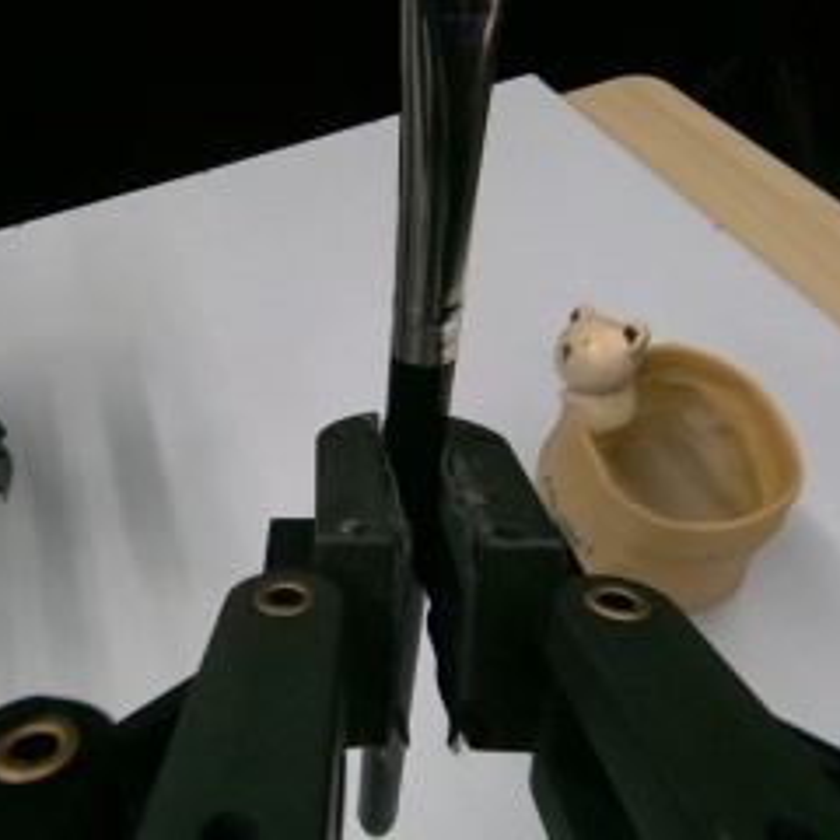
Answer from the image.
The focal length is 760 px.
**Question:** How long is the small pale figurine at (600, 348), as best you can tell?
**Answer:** Around 34 mm

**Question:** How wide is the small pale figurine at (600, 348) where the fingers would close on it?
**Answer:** Around 24 mm

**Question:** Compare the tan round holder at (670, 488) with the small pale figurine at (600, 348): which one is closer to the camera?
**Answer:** The small pale figurine

